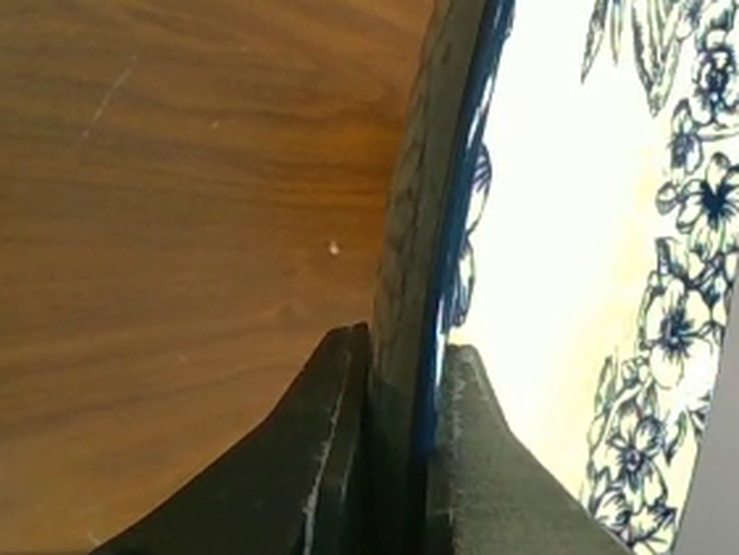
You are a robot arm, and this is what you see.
Operator: Depth reading at the surface at (579, 540)? I need it in cm.
Robot: About 8.0 cm.
Operator: The surface at (406, 545) is how far from the camera? I need it in cm.
Robot: The depth is 10.6 cm.
Operator: Estimate the camera's range to the surface at (545, 251). I need it in cm.
Robot: Maybe 19.7 cm.
Operator: Camera-to-surface at (6, 214) range? I need it in cm.
Robot: Close to 37.4 cm.
Operator: Okay, the surface at (53, 227) versus the surface at (606, 6): which one's closer to the camera?
Robot: Should be the surface at (606, 6).
Operator: Estimate how far from the lens the surface at (493, 311) is. I need it in cm.
Robot: Depth: 18.0 cm.
Operator: How far does the surface at (606, 6) sit from the surface at (493, 311)? I need it in cm.
Robot: Close to 6.3 cm.
